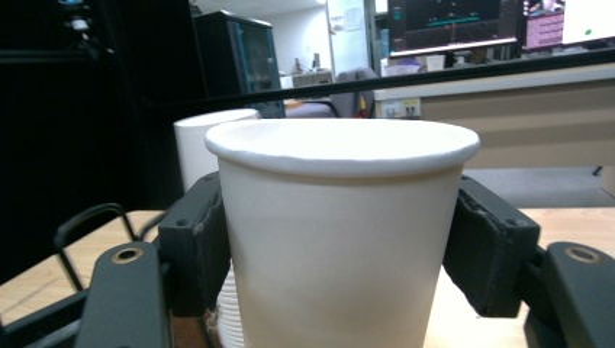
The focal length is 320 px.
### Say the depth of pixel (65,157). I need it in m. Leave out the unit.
1.166

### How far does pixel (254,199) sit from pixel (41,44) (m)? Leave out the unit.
1.462

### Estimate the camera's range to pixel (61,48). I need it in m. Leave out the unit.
1.165

